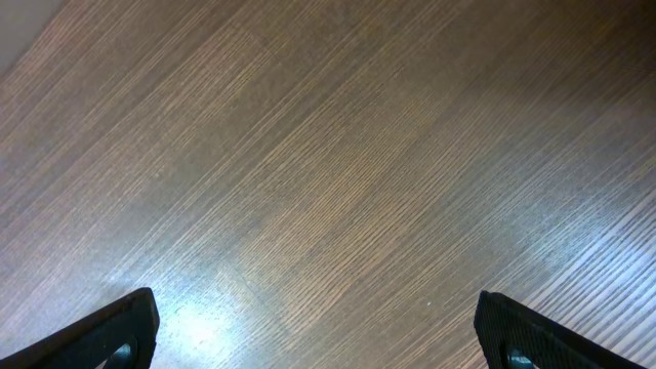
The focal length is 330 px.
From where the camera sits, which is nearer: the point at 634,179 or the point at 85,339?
the point at 85,339

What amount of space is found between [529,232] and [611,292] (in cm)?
8.6

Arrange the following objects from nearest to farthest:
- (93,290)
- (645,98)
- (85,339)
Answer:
(85,339) → (645,98) → (93,290)

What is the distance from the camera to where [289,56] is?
12.03 inches

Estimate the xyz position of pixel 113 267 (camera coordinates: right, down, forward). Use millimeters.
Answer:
(-207, 82, 322)

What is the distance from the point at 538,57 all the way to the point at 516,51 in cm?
2.0

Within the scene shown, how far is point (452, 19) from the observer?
294 mm

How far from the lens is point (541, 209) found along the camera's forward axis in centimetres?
29.0

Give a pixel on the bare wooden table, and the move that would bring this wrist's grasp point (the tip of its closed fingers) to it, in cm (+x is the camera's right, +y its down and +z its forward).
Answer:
(338, 154), offset (1.3, -6.1, 20.8)

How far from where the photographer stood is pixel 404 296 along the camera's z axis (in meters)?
0.30

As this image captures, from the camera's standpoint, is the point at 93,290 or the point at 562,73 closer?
the point at 562,73

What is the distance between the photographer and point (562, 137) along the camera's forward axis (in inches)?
11.33

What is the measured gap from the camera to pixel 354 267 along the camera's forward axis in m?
0.30

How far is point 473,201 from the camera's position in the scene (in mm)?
294

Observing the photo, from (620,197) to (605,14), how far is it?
0.518 ft

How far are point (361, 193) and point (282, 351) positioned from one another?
0.542ft

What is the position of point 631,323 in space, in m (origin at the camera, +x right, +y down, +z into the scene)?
(0.265, 0.121, 0.285)

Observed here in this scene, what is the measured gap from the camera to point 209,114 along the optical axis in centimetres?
31.2
